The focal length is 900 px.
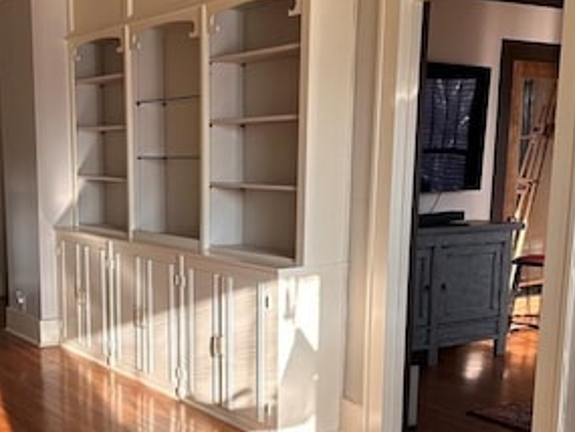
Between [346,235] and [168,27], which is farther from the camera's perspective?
[168,27]

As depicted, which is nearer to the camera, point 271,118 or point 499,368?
point 271,118

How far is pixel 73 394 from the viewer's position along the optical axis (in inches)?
203

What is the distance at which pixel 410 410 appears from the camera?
460 cm

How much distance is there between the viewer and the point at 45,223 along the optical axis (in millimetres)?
6321

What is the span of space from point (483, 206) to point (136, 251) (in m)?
2.72

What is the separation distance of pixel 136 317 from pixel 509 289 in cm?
266

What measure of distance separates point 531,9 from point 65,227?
370 cm

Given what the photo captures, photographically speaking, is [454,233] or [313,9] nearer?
[313,9]

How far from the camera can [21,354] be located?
619 cm

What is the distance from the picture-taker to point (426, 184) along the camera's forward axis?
6378 mm

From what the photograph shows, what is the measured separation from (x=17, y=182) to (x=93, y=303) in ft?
4.18

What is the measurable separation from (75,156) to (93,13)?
3.32 ft

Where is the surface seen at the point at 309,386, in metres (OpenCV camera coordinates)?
(0.11, 0.83, 4.36)

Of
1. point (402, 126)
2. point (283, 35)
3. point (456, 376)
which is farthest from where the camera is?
point (456, 376)

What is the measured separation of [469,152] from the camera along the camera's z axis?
6.65m

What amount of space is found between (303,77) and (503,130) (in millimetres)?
2985

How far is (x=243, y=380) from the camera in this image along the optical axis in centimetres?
453

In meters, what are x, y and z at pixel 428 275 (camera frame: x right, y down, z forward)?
(0.91, 0.39, 5.95)

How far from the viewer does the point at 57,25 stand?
6278mm

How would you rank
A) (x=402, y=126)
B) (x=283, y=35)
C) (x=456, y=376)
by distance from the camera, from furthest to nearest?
1. (x=456, y=376)
2. (x=283, y=35)
3. (x=402, y=126)

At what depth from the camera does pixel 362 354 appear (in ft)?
14.2

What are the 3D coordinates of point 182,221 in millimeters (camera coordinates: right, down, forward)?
(-685, 35, 5873)
